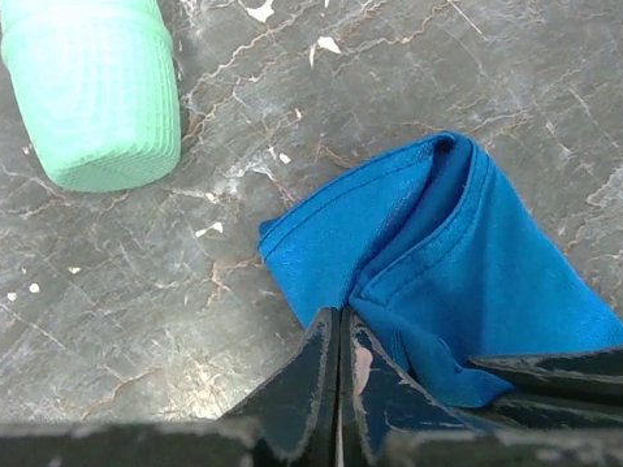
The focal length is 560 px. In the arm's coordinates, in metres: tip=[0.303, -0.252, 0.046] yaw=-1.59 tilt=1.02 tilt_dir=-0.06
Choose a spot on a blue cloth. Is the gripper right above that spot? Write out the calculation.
Blue cloth: at (414, 242)
Spot straight below the gripper: (334, 323)
Offset right in the image ≈ 0.022 m
Offset up in the image ≈ 0.022 m
Image right, in the arm's axes = (cos(yaw), sin(yaw)) = (cos(-1.59), sin(-1.59)) = (-0.019, -1.000)
Image up, in the arm's axes = (-sin(yaw), cos(yaw)) = (1.000, -0.019)
Move = offset right * image right + offset up * image up = 0.022 * (-0.019, -1.000) + 0.022 * (1.000, -0.019) = (0.022, -0.022) m
New position = tip + move = (0.303, -0.252) + (0.022, -0.022) = (0.325, -0.274) m
Length of the move = sqrt(0.022^2 + (-0.022)^2) = 0.031 m
Lined up (within 0.02 m)? 0.031 >= 0.02, so no
